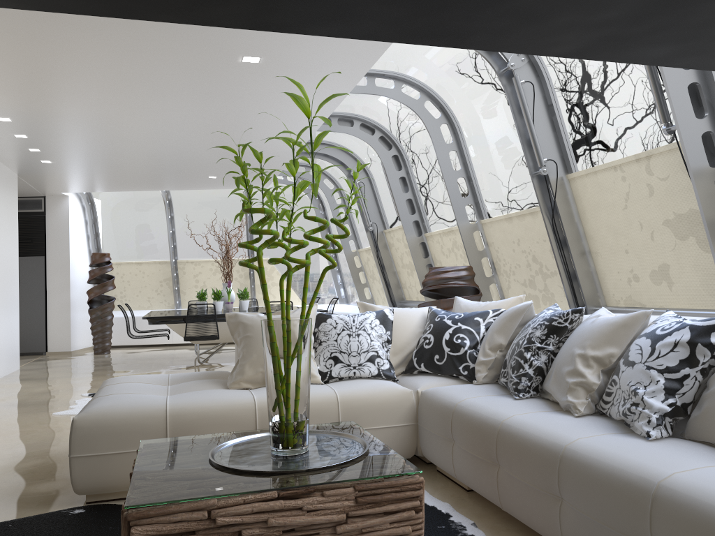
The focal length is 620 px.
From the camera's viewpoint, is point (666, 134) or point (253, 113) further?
point (253, 113)

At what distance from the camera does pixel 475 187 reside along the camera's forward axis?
21.5 ft

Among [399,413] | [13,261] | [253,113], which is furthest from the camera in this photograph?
[13,261]

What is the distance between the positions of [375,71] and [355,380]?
3.68 metres

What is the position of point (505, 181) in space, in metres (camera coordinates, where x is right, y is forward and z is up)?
(1.43, 6.01, 0.84)

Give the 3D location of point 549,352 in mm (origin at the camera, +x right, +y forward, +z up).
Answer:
(949, 3056, -415)

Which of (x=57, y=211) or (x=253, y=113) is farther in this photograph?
(x=57, y=211)

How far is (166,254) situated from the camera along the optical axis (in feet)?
41.3

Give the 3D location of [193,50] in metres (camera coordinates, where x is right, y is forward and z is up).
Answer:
(-1.25, 4.72, 1.66)

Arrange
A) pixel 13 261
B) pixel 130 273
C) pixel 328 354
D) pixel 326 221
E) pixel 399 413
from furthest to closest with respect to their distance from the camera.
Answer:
pixel 130 273
pixel 13 261
pixel 328 354
pixel 399 413
pixel 326 221

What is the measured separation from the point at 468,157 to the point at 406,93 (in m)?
1.00

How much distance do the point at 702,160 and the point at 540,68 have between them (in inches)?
68.8

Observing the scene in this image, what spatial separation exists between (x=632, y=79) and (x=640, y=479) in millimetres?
3139

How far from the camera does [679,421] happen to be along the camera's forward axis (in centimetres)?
249

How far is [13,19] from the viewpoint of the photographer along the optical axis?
410cm

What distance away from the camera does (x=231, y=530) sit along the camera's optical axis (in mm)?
1923

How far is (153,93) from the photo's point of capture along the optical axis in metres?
5.72

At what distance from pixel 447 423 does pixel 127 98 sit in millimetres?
4422

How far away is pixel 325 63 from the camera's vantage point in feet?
16.7

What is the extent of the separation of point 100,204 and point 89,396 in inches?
266

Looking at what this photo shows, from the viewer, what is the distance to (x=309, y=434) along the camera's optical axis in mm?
2695

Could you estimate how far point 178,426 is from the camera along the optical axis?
320 centimetres

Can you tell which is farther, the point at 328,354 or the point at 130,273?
the point at 130,273
